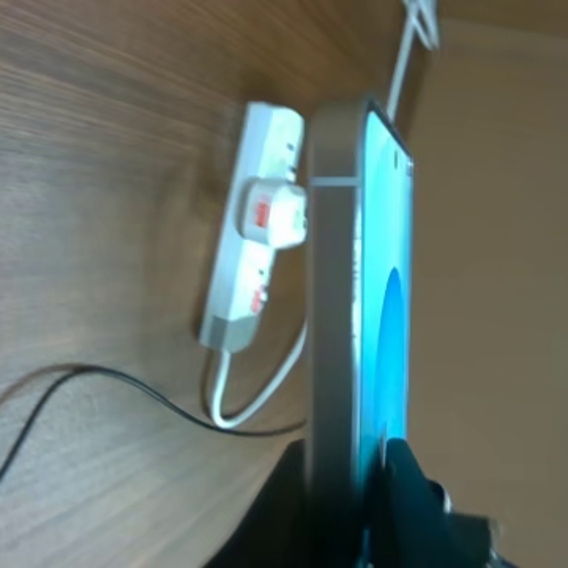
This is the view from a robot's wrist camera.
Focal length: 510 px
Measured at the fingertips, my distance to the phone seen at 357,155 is 58 millimeters.
